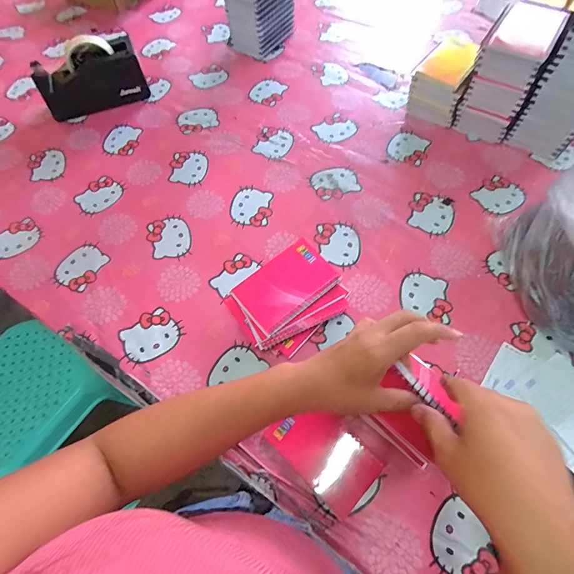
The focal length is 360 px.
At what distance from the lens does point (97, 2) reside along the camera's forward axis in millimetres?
951

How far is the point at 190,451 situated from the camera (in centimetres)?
31.7

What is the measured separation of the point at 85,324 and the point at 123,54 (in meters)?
0.536

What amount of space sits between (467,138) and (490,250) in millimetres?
255

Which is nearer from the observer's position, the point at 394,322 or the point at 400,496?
the point at 394,322

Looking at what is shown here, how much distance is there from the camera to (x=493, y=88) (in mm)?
600

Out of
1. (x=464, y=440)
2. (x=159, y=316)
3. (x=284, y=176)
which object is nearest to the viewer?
(x=464, y=440)

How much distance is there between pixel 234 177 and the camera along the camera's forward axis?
659 millimetres

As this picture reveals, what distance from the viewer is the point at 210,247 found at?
1.941 feet

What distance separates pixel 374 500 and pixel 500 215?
46.9 centimetres

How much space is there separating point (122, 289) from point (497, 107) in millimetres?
687

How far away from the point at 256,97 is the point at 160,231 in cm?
37.4

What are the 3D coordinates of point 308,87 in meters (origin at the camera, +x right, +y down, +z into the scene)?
(0.046, -0.424, 0.772)

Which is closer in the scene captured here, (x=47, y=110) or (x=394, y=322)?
(x=394, y=322)

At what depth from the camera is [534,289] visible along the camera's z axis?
0.485 meters

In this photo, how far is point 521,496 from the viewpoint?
0.202 meters

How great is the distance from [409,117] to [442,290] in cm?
38.2

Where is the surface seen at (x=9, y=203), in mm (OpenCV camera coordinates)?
(-516, -155, 674)

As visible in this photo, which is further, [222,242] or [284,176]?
[284,176]

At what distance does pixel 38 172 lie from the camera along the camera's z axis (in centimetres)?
69.5

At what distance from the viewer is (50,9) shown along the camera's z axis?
995mm

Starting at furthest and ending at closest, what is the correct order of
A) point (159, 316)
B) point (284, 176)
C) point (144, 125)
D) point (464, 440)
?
point (144, 125)
point (284, 176)
point (159, 316)
point (464, 440)

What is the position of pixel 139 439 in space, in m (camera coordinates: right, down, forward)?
(-0.124, 0.129, 0.307)
